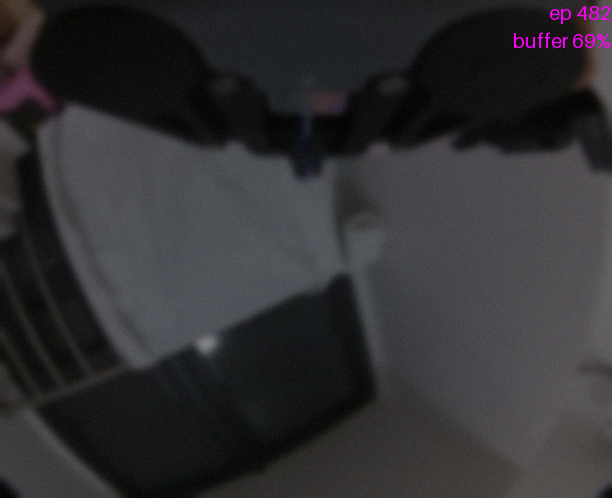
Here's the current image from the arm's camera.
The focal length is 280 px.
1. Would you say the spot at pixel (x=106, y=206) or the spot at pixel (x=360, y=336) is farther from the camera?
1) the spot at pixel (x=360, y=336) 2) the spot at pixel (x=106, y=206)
1) the spot at pixel (x=360, y=336)
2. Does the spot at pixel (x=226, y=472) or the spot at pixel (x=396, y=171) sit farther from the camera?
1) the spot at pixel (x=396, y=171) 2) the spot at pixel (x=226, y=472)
2) the spot at pixel (x=226, y=472)
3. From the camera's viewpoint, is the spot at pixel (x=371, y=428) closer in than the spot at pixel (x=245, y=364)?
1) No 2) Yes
1) No
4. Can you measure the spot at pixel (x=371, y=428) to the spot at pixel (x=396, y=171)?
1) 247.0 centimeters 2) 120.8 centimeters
2) 120.8 centimeters
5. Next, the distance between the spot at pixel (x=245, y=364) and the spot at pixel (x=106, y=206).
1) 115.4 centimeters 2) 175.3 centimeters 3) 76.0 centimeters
3) 76.0 centimeters
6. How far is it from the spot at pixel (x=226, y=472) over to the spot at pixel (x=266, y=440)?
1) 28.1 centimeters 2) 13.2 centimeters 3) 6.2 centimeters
1) 28.1 centimeters
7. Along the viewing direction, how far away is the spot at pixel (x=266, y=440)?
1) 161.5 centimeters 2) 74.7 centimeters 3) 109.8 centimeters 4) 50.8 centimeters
3) 109.8 centimeters
